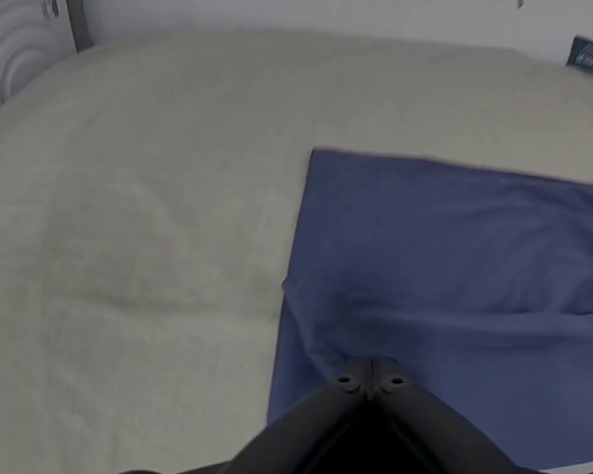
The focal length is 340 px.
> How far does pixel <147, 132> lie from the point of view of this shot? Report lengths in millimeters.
about 483 millimeters
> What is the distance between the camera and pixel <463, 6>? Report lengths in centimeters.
about 77 centimeters
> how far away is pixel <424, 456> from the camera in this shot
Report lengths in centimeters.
about 6 centimeters
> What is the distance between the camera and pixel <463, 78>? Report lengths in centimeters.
about 59 centimeters
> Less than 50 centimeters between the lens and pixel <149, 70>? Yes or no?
no
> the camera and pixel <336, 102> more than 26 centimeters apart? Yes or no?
yes
